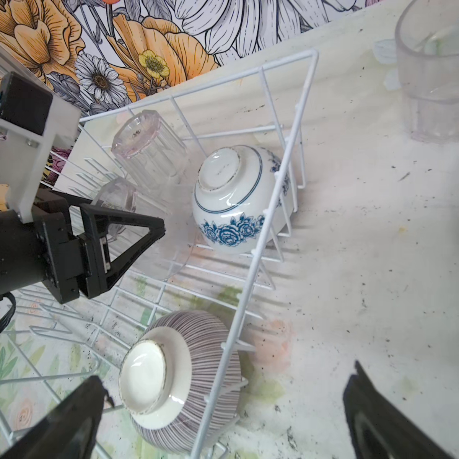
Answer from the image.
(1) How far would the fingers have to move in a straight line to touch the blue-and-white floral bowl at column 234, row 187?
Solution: The fingertips are 6.6 inches from the blue-and-white floral bowl at column 234, row 187.
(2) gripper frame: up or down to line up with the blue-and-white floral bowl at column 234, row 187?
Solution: In the gripper frame, the vertical direction toward the blue-and-white floral bowl at column 234, row 187 is up.
